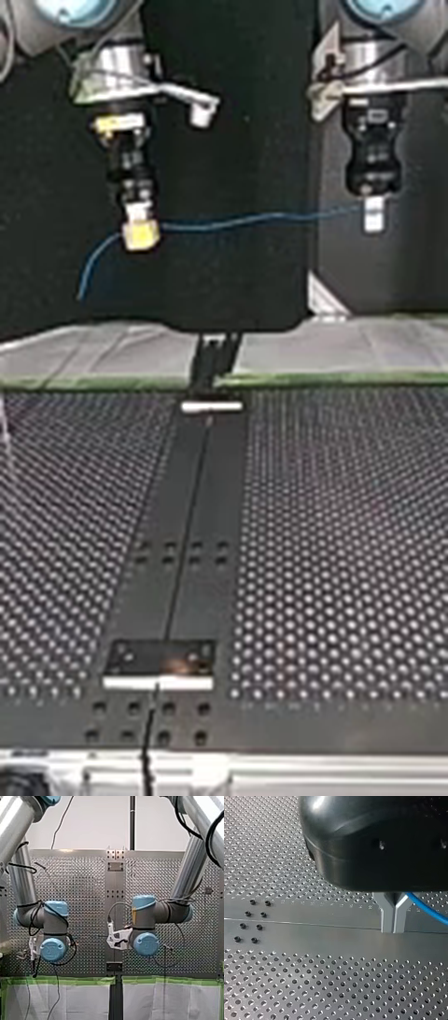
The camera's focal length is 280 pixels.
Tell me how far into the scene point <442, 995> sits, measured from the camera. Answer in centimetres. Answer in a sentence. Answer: It's 44.8 cm away.
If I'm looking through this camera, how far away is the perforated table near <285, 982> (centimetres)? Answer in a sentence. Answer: The perforated table near <285, 982> sits about 48.0 cm away.
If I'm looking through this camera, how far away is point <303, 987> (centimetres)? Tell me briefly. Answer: Approximately 47.3 cm.
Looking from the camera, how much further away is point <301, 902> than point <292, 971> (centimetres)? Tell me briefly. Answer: 10.2 cm, approximately.
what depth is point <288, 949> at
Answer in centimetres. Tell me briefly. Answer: Roughly 52.2 cm.
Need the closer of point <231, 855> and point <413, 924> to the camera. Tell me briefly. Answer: Point <413, 924>, I think.
